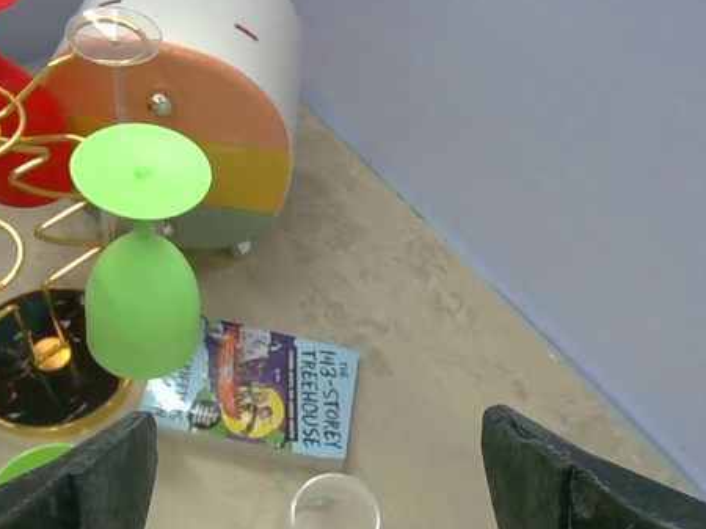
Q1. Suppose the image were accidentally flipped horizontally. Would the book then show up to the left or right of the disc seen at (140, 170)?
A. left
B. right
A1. A. left

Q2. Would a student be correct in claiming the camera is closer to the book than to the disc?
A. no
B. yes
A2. A. no

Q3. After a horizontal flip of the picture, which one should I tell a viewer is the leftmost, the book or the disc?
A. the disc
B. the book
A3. B. the book

